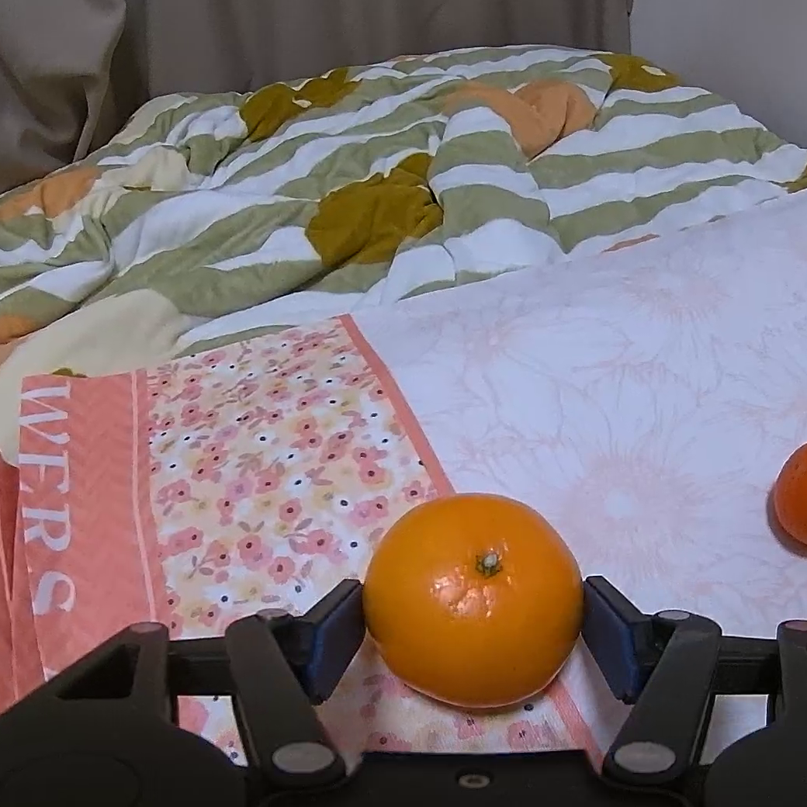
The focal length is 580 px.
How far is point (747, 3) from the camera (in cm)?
76.7
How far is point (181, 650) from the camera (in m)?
0.10
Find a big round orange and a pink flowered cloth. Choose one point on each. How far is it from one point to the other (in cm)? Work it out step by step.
Big round orange: at (473, 603), depth ≈ 12.9 cm
Pink flowered cloth: at (256, 479), depth ≈ 20.8 cm
Gap across the image ≈ 8.6 cm
Depth gap = 20.8 − 12.9 = 7.9 cm
Distance = √(gap across the image² + depth gap²) = √(8.6² + 7.9²) = 11.7 cm
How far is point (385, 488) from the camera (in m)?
0.20
